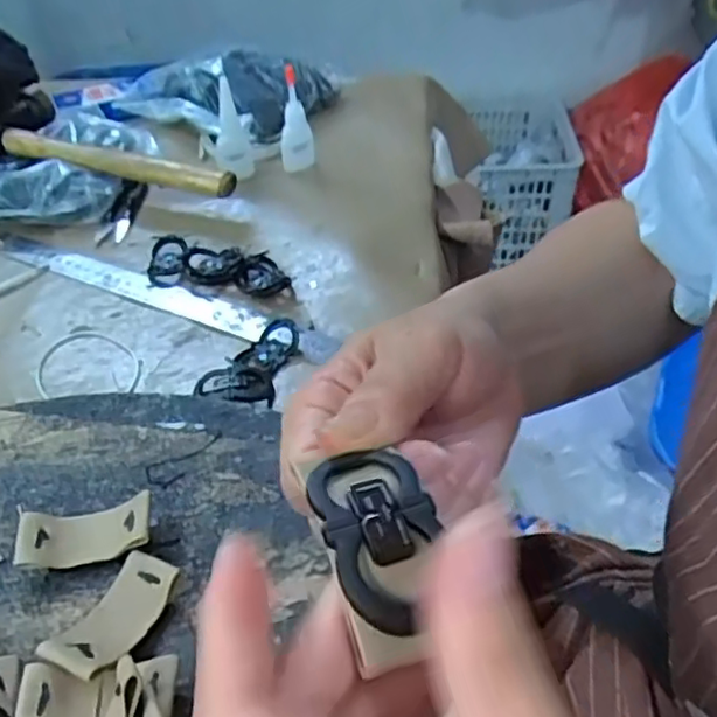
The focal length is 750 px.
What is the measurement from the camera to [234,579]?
15.9cm

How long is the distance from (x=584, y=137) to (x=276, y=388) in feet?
3.87

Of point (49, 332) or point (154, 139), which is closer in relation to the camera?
point (49, 332)

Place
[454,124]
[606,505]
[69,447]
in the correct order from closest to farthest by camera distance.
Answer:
[69,447], [454,124], [606,505]

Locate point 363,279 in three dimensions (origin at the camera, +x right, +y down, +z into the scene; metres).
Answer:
(0.004, -0.055, 0.521)

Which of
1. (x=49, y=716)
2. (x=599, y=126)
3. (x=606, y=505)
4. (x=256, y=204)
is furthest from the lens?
(x=599, y=126)

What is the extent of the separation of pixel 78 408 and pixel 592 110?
130.6cm

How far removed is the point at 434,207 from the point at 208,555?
0.36 meters

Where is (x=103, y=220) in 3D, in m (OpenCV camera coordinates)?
(-0.195, -0.106, 0.570)

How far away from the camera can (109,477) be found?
0.38m

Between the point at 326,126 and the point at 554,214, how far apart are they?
0.89m

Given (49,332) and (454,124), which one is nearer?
(49,332)

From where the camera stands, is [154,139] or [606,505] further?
[606,505]

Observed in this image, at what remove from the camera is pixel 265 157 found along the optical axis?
0.65 metres

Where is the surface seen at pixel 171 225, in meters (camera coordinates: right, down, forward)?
(-0.144, -0.102, 0.572)

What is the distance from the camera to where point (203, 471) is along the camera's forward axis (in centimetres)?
38.0

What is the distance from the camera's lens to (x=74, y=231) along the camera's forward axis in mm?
558

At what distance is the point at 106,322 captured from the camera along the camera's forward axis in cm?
49.2

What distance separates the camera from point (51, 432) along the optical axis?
0.40 m

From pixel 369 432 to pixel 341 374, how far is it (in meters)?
0.04

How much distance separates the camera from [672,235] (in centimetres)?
35.1

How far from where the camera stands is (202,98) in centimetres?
64.5

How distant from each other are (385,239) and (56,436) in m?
0.28
